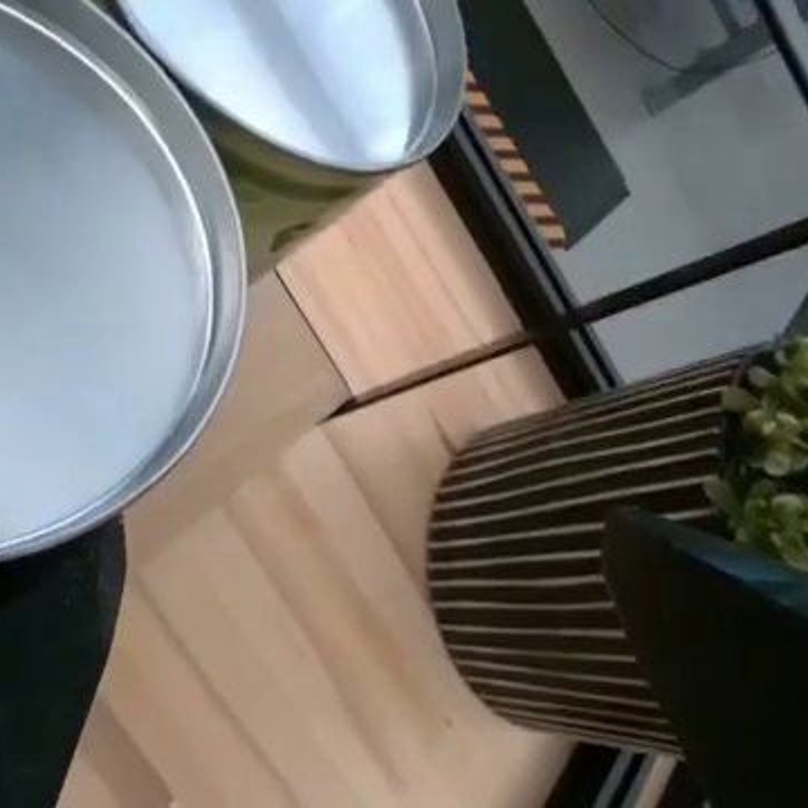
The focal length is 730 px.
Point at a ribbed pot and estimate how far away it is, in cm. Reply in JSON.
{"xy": [604, 456], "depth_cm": 23.0}
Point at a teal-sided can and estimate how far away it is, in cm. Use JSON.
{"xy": [319, 79], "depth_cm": 10.7}
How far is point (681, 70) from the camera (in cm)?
254.6
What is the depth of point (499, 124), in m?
1.889
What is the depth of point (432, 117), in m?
0.118
